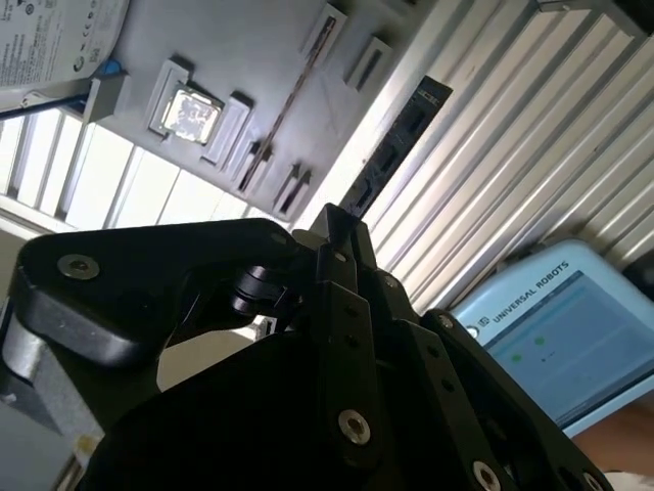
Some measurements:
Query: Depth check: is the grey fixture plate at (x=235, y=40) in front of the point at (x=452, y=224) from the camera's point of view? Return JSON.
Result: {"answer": true}
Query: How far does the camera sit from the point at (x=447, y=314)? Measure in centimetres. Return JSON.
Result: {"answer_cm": 11.7}
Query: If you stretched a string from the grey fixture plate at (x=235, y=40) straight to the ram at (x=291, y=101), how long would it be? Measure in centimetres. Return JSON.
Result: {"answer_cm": 5.5}
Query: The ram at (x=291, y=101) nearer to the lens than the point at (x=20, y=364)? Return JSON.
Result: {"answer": false}
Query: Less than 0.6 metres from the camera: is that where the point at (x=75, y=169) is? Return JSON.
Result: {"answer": true}
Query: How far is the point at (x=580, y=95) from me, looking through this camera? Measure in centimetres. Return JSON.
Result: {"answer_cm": 30.2}
